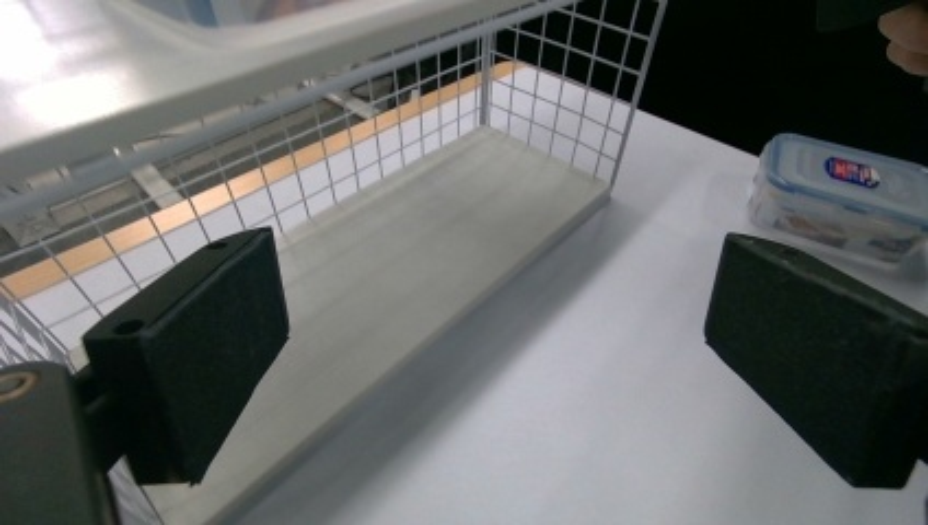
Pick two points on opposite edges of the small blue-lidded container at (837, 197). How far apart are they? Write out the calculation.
Physical size: about 8.9 cm
Edge pixels: (829, 250), (855, 148)
Apparent size = sqrt((855 - 829)^2 + (250 - 148)^2) = 105 px
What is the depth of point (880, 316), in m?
0.064
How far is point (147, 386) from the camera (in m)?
0.060
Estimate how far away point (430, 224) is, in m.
0.378
